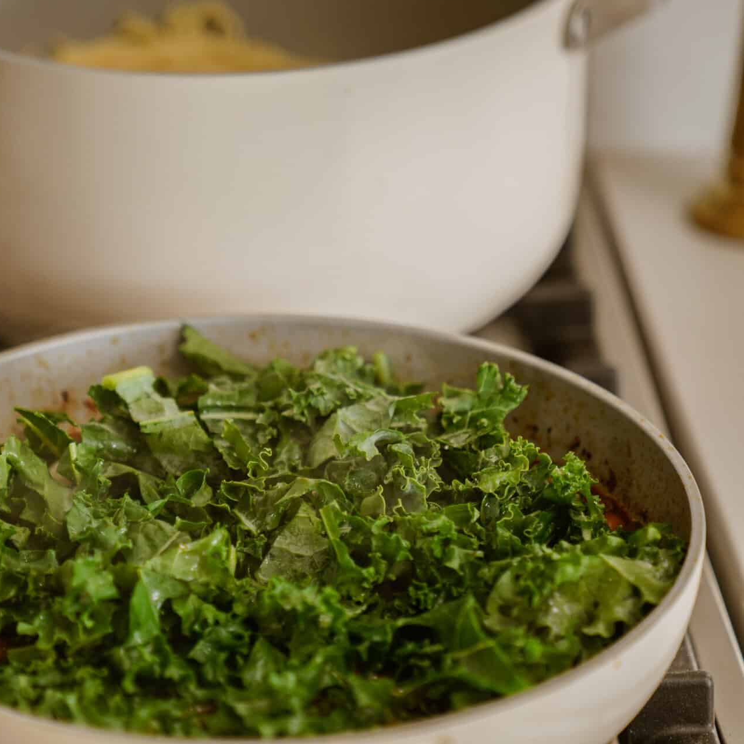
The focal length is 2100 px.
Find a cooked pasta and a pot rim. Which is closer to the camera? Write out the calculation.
Cooked pasta: at (181, 43), depth ≈ 91.3 cm
Pot rim: at (172, 77), depth ≈ 72.5 cm
Compare the depths: 72.5 < 91.3
Answer: pot rim
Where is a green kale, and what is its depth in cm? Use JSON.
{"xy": [266, 548], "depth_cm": 64.9}
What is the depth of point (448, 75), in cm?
74.2
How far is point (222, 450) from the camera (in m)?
0.690
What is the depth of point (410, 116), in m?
0.744
